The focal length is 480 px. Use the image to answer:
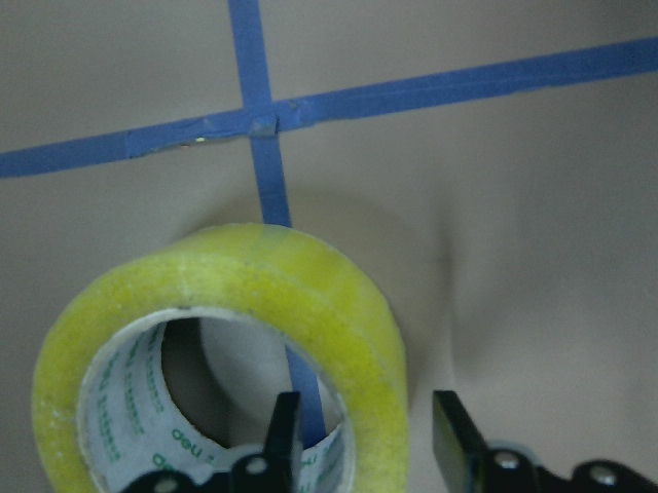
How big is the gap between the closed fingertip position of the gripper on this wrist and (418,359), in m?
0.029

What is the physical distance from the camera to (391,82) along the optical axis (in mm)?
154

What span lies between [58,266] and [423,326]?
0.459 ft

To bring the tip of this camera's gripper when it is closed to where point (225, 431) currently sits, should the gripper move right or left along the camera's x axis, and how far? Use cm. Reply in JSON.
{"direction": "left", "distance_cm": 5.4}

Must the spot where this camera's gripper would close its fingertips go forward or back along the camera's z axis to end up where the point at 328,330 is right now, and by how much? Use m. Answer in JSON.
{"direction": "back", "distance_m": 0.041}

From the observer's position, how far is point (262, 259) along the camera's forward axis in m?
0.125

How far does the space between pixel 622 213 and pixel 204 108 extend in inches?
5.62

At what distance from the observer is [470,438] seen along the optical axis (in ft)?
0.411

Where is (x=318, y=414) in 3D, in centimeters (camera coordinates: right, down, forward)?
(-0.5, 6.3, 18.2)

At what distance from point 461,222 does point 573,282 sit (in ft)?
0.141

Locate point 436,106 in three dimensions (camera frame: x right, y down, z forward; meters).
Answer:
(0.034, -0.046, 0.154)

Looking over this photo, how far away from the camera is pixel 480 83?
0.151 meters

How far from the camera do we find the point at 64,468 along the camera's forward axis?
0.141 metres

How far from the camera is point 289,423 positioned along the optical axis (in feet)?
0.442

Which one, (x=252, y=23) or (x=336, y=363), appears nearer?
(x=336, y=363)

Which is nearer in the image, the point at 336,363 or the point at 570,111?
the point at 336,363

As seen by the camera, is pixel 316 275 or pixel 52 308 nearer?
pixel 316 275

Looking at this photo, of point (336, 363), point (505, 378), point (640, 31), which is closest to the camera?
point (336, 363)

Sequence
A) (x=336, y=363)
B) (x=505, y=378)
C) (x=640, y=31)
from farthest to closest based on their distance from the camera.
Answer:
(x=505, y=378)
(x=640, y=31)
(x=336, y=363)

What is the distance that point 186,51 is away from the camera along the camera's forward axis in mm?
160

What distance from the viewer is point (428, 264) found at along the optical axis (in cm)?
16.5

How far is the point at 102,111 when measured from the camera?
0.551 ft

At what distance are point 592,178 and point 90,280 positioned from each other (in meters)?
0.182

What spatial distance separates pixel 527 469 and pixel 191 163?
0.137 m

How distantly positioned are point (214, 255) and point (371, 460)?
6.8 cm

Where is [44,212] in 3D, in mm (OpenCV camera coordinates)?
(-108, -14, 179)

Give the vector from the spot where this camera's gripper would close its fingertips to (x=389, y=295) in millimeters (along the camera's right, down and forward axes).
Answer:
(9, -41, 9)
